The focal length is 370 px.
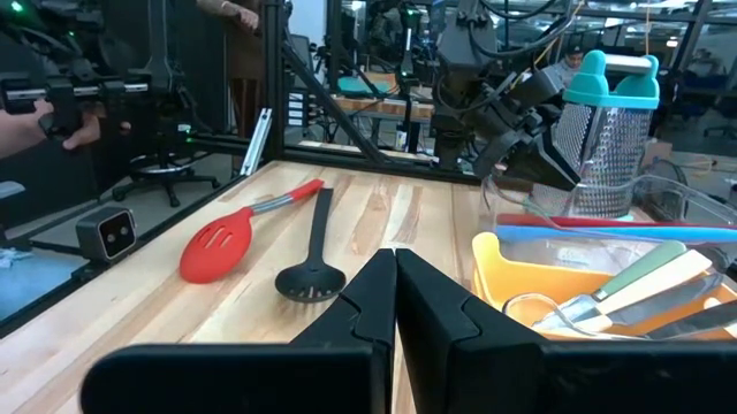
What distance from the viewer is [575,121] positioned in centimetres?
54.7

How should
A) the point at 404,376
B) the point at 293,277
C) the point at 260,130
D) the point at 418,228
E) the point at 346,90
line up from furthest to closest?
1. the point at 346,90
2. the point at 260,130
3. the point at 418,228
4. the point at 293,277
5. the point at 404,376

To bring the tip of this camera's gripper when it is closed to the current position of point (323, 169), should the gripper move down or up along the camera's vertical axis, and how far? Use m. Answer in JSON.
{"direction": "up", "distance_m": 0.098}

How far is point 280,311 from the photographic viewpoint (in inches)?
14.23

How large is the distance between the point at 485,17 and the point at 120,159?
318.9cm

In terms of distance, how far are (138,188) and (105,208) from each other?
3.001m

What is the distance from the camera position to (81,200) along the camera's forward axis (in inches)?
100.07

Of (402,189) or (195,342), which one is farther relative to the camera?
(402,189)

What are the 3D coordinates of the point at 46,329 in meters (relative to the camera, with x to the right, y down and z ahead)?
(-0.276, 0.106, 0.320)

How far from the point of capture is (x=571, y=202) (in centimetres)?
57.0

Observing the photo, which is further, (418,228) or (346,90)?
(346,90)

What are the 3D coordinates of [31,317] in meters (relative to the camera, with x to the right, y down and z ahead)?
(-0.298, 0.098, 0.329)

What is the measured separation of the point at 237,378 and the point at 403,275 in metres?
0.059

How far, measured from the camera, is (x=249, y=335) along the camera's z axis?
33.0 cm

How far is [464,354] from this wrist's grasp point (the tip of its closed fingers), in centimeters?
5.2

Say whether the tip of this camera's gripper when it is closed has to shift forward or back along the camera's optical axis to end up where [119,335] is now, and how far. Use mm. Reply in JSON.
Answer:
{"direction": "forward", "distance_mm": 210}

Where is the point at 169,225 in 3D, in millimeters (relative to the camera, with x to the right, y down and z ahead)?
(-268, 25, 508)

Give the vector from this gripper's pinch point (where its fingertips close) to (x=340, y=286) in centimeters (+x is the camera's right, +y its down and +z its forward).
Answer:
(-3.8, 6.3, 27.7)

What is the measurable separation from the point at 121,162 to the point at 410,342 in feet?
11.170

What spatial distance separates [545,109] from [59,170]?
2877mm

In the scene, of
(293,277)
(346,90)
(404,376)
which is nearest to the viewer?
(404,376)

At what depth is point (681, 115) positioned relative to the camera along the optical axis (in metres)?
3.710

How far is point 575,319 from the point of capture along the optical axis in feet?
1.065

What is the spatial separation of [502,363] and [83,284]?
0.458 metres

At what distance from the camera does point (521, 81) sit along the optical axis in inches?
16.86

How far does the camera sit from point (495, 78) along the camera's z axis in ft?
1.431

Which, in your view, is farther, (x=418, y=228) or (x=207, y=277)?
(x=418, y=228)
